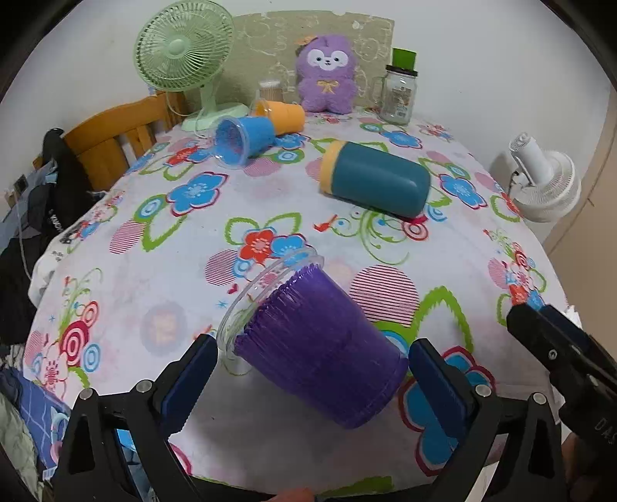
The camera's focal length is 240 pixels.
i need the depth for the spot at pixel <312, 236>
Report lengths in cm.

Approx. 21.8 cm.

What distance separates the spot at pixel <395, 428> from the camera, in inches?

Approx. 4.7 in.

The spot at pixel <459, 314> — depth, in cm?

Approx. 16.8 cm.

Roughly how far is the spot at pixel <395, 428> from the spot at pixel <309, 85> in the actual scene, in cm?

Approx. 59.8 cm.

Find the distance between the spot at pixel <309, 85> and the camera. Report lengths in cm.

Approx. 41.7 cm.

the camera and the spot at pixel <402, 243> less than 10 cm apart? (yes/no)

No.

